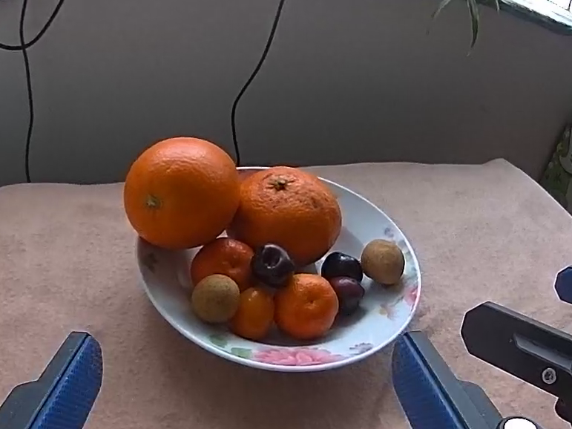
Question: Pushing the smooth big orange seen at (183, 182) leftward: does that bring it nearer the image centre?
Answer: no

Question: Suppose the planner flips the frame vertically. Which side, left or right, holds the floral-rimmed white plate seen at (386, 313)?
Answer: right

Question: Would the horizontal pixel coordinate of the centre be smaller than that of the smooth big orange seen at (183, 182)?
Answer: no

